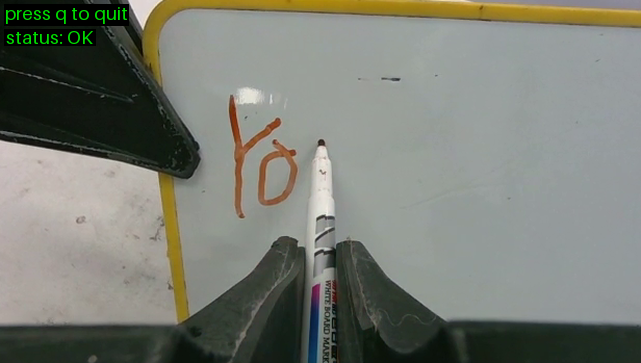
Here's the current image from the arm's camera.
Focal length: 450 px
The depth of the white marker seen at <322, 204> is 158 millimetres.
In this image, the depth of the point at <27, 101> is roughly 158 millimetres.
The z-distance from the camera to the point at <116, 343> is 31 millimetres.
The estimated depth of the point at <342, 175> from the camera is 188 millimetres.
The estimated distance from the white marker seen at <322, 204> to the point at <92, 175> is 286 millimetres.
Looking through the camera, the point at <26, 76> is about 155 millimetres away.
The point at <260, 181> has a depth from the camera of 190 millimetres.
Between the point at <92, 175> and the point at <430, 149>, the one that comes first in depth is the point at <430, 149>.
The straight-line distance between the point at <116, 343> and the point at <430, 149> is 163 millimetres.
